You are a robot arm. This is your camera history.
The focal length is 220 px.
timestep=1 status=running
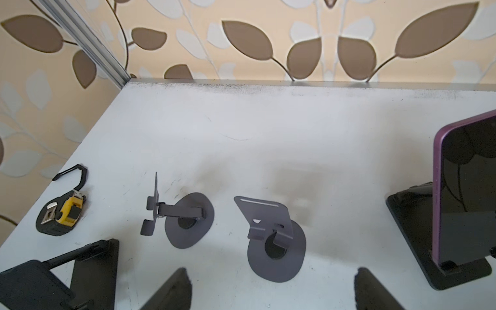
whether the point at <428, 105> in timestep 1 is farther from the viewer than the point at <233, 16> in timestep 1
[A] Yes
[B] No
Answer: B
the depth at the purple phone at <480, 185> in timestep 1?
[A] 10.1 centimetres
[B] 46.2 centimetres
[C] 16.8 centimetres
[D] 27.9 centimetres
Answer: C
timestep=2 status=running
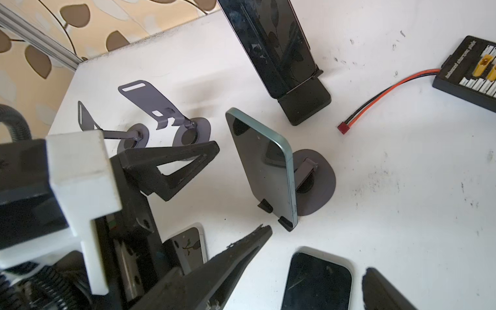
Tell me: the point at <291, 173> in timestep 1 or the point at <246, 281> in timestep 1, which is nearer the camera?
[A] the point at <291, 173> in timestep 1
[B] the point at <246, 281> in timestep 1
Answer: B
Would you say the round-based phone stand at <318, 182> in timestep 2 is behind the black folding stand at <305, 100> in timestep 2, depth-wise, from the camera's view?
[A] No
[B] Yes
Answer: A
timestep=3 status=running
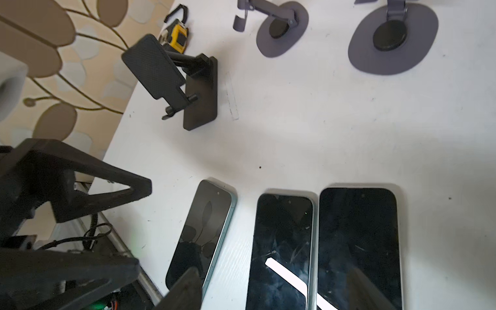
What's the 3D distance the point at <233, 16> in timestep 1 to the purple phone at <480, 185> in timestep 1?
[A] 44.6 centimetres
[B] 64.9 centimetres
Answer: A
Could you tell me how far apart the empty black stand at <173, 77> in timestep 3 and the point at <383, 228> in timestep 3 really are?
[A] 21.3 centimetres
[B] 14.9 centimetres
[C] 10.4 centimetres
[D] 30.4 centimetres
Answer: D
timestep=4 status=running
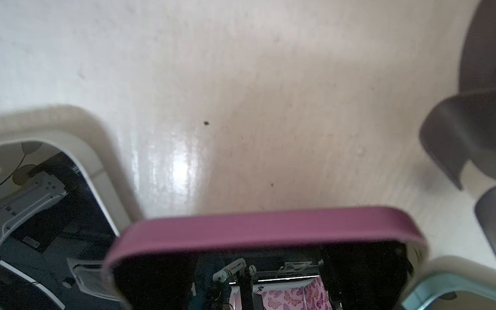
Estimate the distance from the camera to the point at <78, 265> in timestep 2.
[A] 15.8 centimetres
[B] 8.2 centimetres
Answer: A
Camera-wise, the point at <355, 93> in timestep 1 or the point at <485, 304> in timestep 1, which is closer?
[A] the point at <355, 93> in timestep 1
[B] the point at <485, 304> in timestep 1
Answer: B
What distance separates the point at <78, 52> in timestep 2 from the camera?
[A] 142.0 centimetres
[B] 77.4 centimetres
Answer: B
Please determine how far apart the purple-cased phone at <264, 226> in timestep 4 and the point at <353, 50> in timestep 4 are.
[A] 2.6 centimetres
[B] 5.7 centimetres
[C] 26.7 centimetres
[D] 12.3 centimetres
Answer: B
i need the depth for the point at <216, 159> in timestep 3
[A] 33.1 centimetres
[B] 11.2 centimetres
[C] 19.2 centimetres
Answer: A
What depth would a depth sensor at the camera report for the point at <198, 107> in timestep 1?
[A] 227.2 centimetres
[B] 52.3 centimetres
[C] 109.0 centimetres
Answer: B
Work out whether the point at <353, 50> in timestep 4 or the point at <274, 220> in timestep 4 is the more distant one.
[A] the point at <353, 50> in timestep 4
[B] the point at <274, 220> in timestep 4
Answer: A
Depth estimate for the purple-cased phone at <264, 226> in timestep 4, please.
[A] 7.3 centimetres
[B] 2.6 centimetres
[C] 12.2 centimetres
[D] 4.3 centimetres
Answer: D
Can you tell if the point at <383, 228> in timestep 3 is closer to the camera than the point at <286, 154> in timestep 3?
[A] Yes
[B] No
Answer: A
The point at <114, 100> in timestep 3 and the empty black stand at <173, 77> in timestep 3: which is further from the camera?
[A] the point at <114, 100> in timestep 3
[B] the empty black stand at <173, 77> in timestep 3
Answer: A
